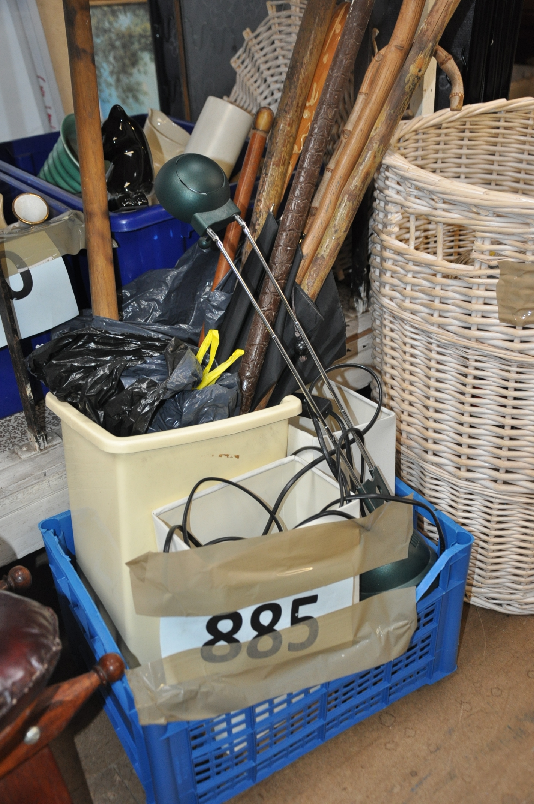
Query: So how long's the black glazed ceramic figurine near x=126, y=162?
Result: 0.6 feet
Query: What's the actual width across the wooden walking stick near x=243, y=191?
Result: 0.1 feet
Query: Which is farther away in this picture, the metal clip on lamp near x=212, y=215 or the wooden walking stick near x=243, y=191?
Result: The wooden walking stick
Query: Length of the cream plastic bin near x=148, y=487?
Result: 1.2 feet
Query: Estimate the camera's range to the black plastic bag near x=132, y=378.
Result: 4.4 feet
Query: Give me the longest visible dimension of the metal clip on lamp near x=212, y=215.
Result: 2.1 feet
